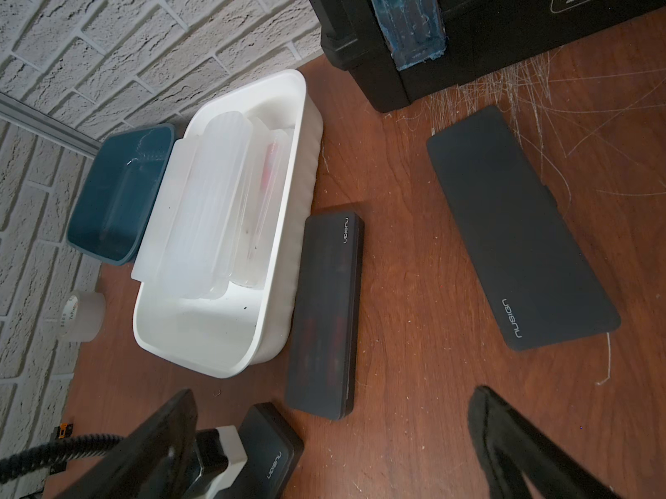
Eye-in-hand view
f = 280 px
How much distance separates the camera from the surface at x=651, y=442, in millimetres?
It's roughly 176 millimetres from the lens.
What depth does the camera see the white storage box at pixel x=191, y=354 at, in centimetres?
About 33.4 centimetres.
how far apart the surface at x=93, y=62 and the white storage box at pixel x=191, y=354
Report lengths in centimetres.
55.1 centimetres or so.
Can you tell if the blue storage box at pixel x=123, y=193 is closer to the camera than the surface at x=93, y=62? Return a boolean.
False
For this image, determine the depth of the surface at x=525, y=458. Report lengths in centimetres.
7.1 centimetres.
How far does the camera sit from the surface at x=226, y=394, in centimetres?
That's 36.3 centimetres.
